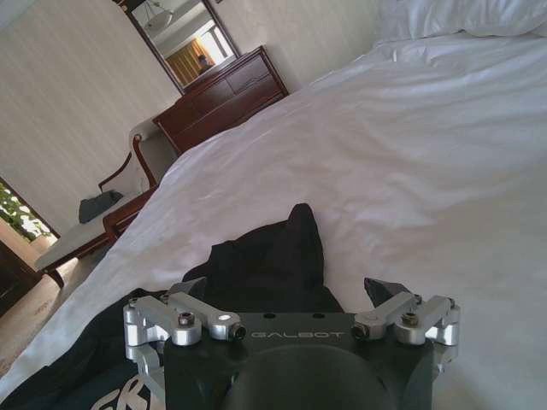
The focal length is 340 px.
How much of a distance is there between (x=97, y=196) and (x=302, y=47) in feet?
8.481

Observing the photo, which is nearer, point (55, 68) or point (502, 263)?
point (502, 263)

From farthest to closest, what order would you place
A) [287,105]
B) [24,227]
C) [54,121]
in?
[24,227] > [54,121] > [287,105]

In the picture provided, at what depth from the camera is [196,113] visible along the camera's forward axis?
9.650 feet

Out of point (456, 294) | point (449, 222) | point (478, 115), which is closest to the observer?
point (456, 294)

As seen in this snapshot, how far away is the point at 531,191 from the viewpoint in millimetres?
284

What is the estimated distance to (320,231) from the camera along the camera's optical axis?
420 mm

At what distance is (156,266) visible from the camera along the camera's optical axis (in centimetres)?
57.4

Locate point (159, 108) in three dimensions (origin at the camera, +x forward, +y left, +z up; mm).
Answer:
(3371, 1110, 1009)

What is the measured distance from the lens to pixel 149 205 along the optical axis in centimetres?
111.7

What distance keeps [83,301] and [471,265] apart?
66.2 cm

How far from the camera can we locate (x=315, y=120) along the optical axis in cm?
79.5

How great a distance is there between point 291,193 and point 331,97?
0.469m

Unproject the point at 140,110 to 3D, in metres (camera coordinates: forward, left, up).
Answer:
(3.390, 1.308, 0.989)

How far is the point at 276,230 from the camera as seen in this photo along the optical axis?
461mm

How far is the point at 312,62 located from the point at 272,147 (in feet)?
8.683

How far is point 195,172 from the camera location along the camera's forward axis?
1057mm

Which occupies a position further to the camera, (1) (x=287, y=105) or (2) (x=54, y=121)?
(2) (x=54, y=121)

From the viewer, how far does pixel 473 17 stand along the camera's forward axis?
0.658 metres

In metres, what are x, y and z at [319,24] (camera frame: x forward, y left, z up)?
(2.996, -0.445, 1.653)

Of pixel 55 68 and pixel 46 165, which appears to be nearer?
pixel 55 68

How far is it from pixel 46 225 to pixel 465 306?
4687 millimetres

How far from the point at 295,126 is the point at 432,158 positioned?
1.625 feet
